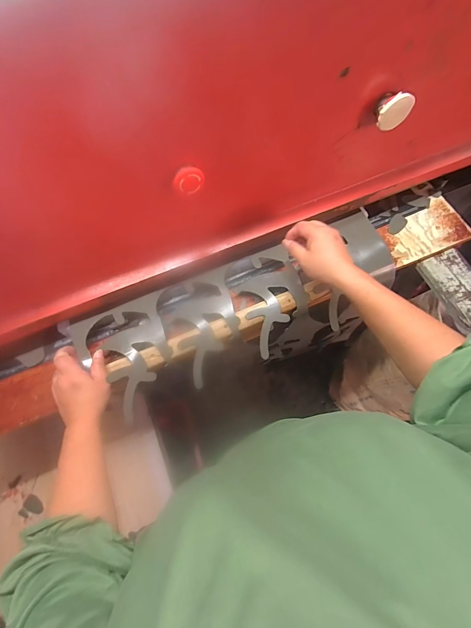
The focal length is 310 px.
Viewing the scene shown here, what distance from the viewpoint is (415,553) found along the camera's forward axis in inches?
7.23

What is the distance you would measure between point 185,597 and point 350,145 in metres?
0.554

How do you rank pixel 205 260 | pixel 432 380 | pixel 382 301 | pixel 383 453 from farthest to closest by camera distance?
pixel 205 260 > pixel 382 301 > pixel 432 380 > pixel 383 453

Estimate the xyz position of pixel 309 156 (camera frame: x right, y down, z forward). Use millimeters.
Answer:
(113, -242, 475)

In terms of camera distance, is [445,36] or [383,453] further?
[445,36]

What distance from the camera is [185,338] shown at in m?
0.536

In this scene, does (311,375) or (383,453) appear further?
(311,375)

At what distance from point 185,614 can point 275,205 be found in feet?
1.668

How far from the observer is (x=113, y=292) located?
1.724 ft

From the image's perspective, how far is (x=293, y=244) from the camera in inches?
18.74

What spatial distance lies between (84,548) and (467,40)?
74.5 cm

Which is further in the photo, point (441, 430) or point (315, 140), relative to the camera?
point (315, 140)

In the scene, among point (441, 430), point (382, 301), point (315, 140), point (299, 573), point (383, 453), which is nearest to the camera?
point (299, 573)

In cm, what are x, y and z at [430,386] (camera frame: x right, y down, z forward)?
(22.2, 8.1, 35.1)

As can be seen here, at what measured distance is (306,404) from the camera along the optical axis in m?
1.422

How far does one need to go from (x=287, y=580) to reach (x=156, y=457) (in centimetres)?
62.2

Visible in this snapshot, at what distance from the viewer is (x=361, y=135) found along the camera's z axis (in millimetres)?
457

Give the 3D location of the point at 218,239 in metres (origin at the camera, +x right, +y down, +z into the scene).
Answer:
(-0.028, -0.131, 0.550)

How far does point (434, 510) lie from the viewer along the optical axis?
0.679 ft

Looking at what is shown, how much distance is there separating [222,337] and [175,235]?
188 millimetres

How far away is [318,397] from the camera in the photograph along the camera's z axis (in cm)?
140.5

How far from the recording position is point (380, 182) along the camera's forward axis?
0.559 m

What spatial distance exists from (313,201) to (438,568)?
1.641 feet
